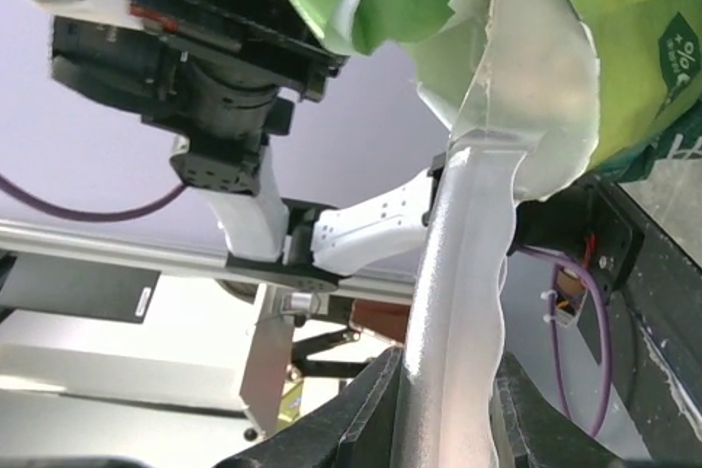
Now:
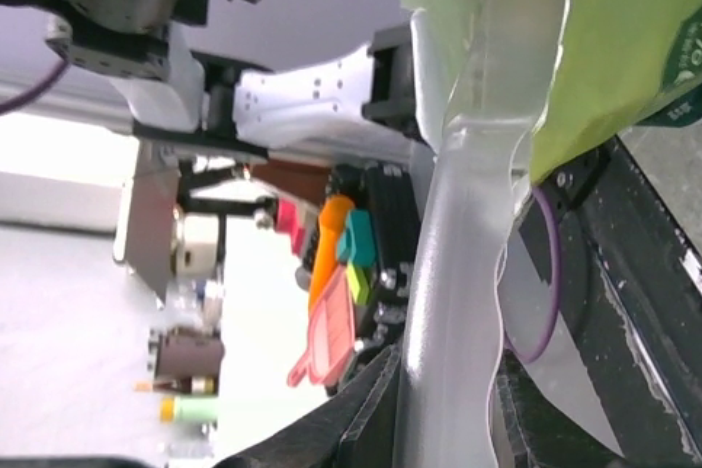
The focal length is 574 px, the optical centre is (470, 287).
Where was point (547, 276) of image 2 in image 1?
[601, 359]
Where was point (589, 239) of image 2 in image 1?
[632, 310]
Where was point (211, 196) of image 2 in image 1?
[325, 359]
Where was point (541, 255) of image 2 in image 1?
[595, 340]
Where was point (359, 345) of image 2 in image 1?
hidden
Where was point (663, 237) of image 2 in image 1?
[693, 288]
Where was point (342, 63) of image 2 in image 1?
[405, 187]
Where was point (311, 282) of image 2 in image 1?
hidden
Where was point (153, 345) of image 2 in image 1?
out of view
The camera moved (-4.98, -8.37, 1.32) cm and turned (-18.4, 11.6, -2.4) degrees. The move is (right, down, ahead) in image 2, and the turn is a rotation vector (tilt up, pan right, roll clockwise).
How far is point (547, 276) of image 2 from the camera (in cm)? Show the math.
Same point in image 1: (601, 359)
Lens distortion: small
With the camera's turn undone = (601, 359) rotated by (18.4, -11.6, 2.4) degrees = (483, 176)
Parallax in y = 176 − 276 = -100 px
Pixels from centre = 176 − 287 = -111 px
Depth = (focal length × move down − pixels from centre × move ahead) / parallax = (574 × (-8.37) − (-111) × 1.32) / (-100) = (-4804.38 − (-146.52)) / (-100) = -4657.86 / (-100) = 46.6 cm
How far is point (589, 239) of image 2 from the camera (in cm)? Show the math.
Same point in image 1: (632, 310)
Lens distortion: small
With the camera's turn undone = (632, 310) rotated by (18.4, -11.6, 2.4) degrees = (517, 128)
Parallax in y = 128 − 239 = -111 px
Pixels from centre = 128 − 287 = -159 px
Depth = (focal length × move down − pixels from centre × move ahead) / parallax = (574 × (-8.37) − (-159) × 1.32) / (-111) = (-4804.38 − (-209.88)) / (-111) = -4594.5 / (-111) = 41.4 cm
